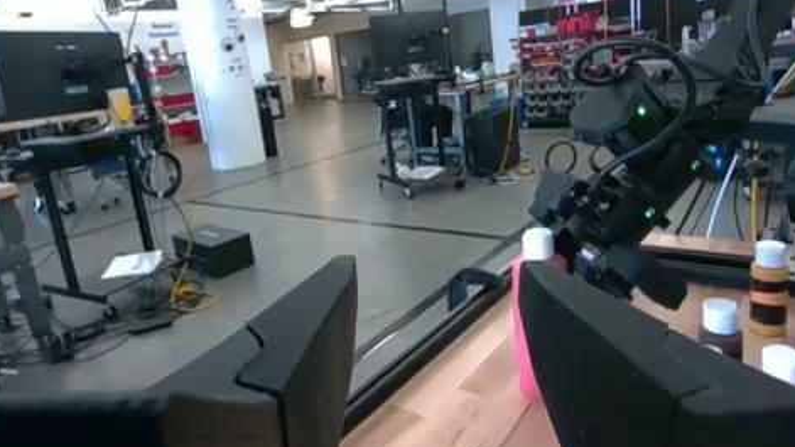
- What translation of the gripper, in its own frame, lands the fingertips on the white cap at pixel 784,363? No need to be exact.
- 26 cm right, 19 cm down and 22 cm forward to get there.
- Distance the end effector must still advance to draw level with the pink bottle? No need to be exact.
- About 36 cm.
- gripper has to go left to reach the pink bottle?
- nope
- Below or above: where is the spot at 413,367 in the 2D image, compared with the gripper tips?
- In the 2D image, the spot at 413,367 is below the gripper tips.
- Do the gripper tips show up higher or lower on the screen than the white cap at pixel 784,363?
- The gripper tips are higher in the photo.
